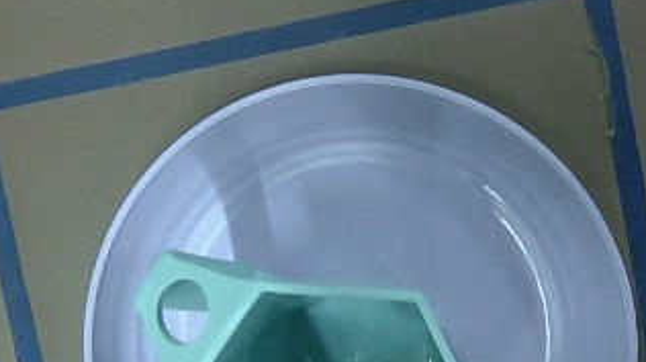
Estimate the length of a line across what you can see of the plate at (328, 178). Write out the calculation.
Real size ≈ 20.4 cm
Edges: (84, 347), (636, 347)
Size in the image = 636 - 84 = 552 px
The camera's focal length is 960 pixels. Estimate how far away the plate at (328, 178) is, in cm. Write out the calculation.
Depth = focal length × real size / size in the image = 960 × 20.4 / 552 = 35.5 cm
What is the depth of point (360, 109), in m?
0.352
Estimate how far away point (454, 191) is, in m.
0.359
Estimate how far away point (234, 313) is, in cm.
27.1
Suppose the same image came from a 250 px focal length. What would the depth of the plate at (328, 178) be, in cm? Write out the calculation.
Depth = focal length × real size / size in the image = 250 × 20.4 / 552 = 9.2 cm
